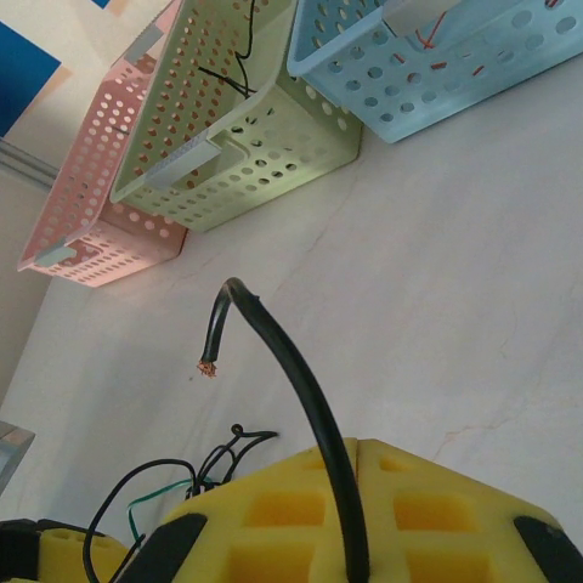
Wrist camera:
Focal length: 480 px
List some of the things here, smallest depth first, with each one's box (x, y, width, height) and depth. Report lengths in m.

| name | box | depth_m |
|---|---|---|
| green plastic basket | [111, 0, 251, 231] | 0.311 |
| pink plastic basket | [18, 0, 169, 287] | 0.412 |

